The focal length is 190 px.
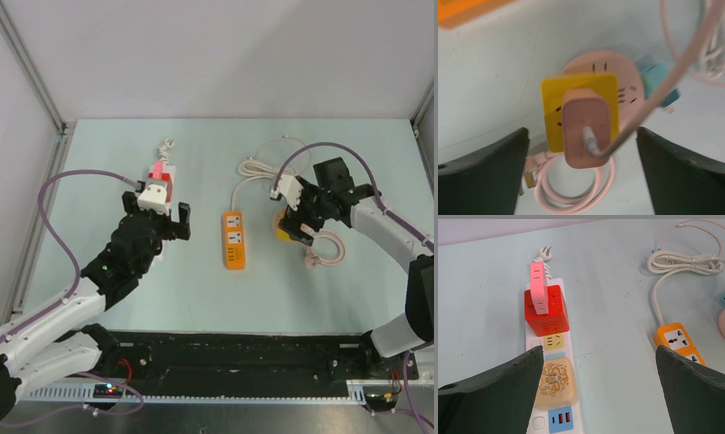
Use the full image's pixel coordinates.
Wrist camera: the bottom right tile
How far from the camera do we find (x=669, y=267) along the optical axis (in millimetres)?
403

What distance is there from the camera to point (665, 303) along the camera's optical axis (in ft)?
1.271

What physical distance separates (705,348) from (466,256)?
59.5cm

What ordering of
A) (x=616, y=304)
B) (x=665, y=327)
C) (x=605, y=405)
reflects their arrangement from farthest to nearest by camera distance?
(x=616, y=304), (x=665, y=327), (x=605, y=405)

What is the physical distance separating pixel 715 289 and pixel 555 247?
15.58 inches

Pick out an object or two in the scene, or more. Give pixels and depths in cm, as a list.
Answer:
- pink adaptor (539, 293): 25.3 cm
- translucent dragon-print adaptor (553, 382): 24.6 cm
- red cube (547, 311): 28.3 cm
- white power strip (537, 422): 27.9 cm

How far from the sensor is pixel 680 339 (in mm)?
313

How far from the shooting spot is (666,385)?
120 mm

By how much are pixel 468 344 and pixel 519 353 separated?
107 mm

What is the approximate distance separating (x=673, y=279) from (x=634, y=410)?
0.967 ft

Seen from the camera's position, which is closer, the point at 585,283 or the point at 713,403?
the point at 713,403

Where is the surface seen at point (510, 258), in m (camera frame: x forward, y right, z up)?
(0.501, -0.177, 0.170)

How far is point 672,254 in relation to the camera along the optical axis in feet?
1.306

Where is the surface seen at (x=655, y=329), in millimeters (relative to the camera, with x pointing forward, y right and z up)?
(361, 145, -7)

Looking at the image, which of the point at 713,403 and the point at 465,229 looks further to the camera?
the point at 465,229

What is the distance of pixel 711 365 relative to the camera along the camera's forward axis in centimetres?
31.5

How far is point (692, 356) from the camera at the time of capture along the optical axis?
29.9 centimetres

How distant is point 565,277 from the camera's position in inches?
17.81
